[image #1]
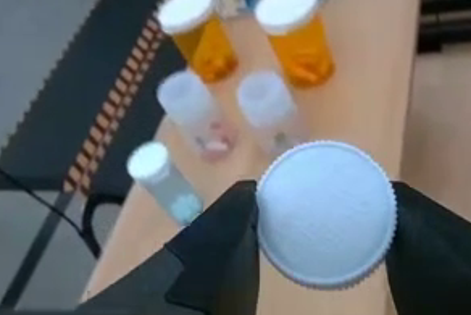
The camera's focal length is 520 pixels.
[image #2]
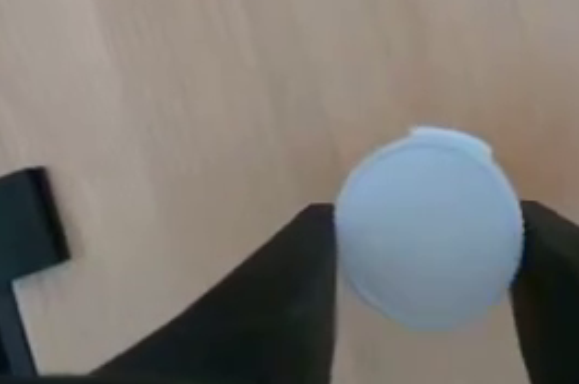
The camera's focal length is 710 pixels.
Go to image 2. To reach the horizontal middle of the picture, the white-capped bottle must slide left.
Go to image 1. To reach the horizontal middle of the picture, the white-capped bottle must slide left.
